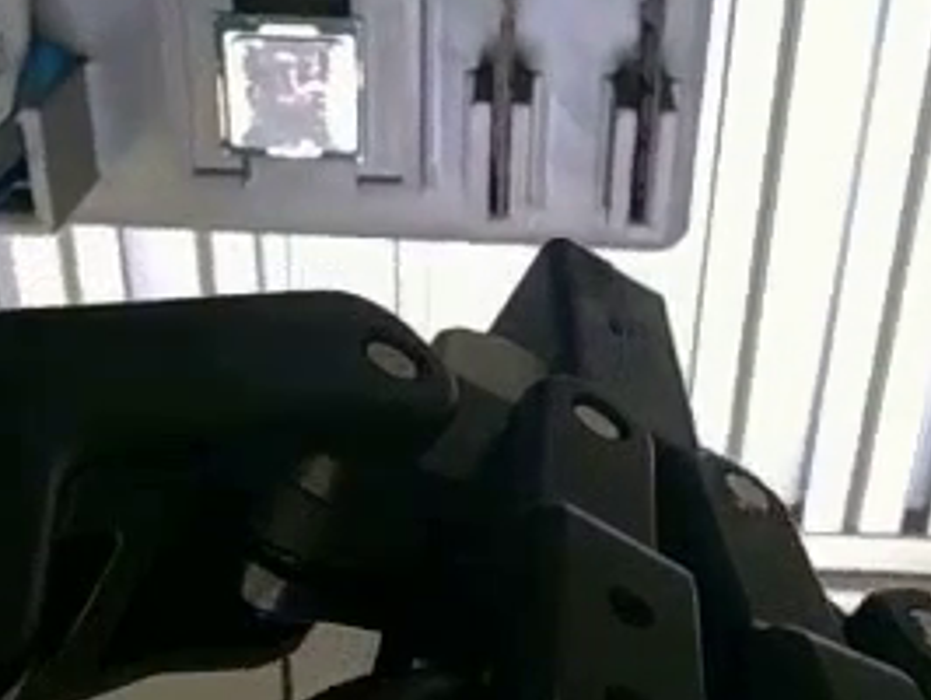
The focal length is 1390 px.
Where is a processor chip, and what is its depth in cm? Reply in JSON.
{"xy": [288, 64], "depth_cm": 34.3}
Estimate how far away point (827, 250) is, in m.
0.387
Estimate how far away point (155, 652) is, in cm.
10.2
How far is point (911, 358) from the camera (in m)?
0.402
